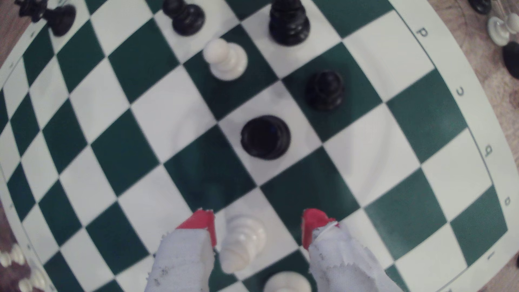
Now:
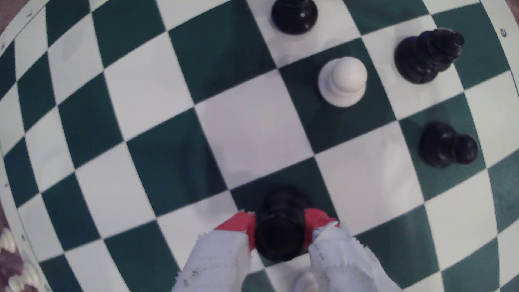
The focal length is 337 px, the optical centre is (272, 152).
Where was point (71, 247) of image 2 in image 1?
[63, 241]
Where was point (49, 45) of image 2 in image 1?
[30, 86]
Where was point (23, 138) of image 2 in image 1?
[19, 163]
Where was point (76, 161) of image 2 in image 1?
[59, 168]
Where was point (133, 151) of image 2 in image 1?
[95, 149]
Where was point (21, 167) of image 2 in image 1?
[21, 186]
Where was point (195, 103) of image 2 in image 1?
[130, 104]
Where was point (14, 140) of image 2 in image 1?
[13, 167]
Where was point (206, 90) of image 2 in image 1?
[136, 93]
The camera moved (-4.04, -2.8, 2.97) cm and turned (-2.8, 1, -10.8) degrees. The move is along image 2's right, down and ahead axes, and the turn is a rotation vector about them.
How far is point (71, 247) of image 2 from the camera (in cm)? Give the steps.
Match in image 1: (63, 241)
Lens distortion: too large to triangulate
Depth by eye ≈ 14.0 cm
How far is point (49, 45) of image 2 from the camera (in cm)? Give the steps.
Match in image 1: (30, 86)
Lens distortion: too large to triangulate
Depth by eye ≈ 13.4 cm
